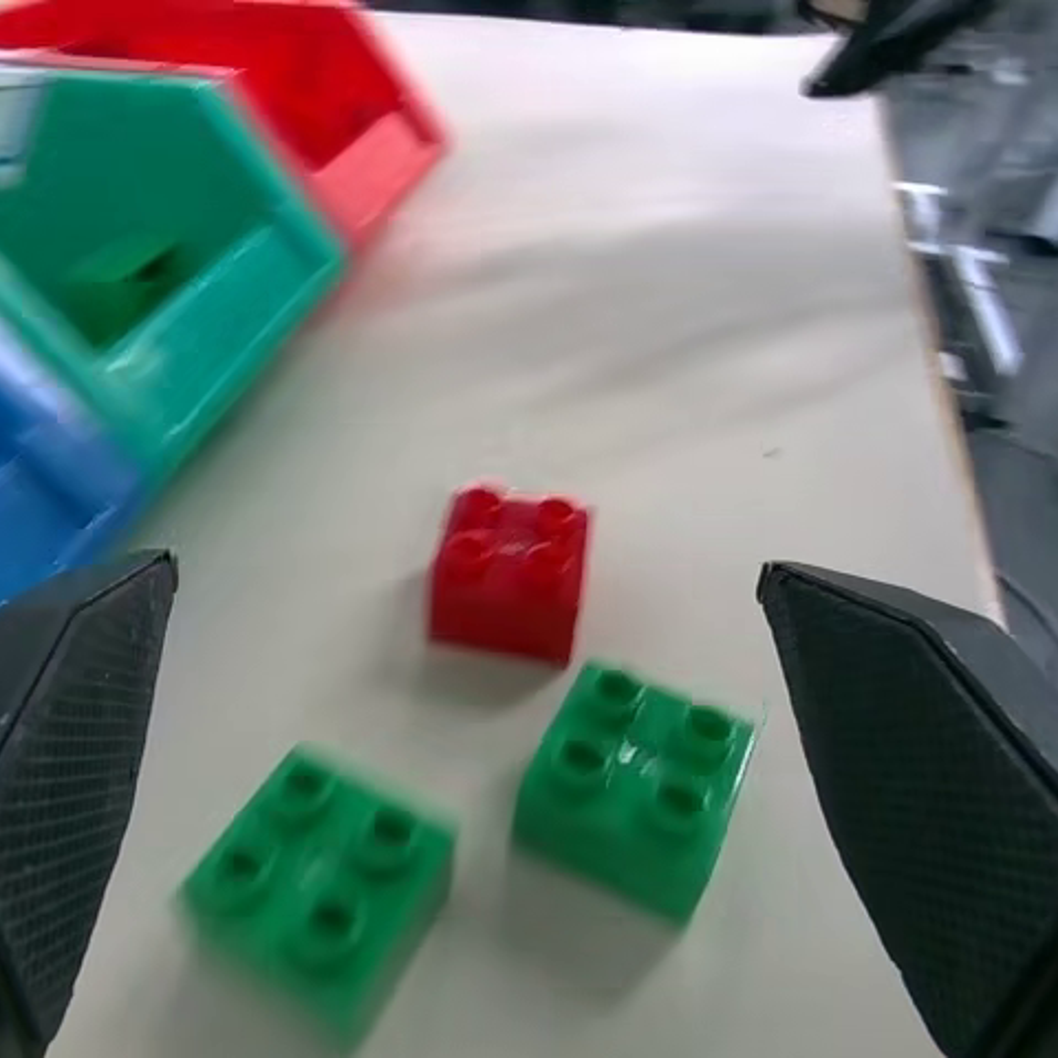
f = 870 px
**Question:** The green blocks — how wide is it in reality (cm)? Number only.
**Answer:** 3.4

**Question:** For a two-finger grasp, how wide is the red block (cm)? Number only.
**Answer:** 3.1

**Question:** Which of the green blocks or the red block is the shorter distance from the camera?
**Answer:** green blocks

